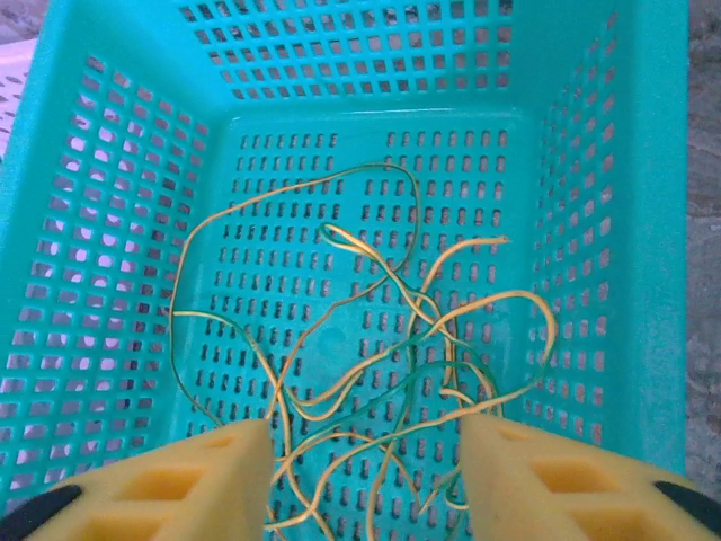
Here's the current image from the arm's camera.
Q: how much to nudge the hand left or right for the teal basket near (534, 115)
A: 8.9 centimeters right
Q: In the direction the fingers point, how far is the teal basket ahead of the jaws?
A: Around 16.9 centimeters
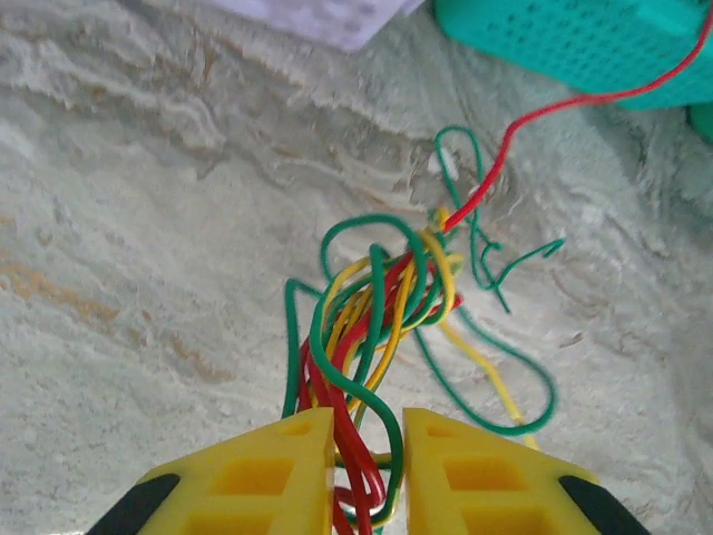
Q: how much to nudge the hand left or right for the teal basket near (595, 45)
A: 12.3 centimeters right
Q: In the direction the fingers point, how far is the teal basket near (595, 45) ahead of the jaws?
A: Around 19.6 centimeters
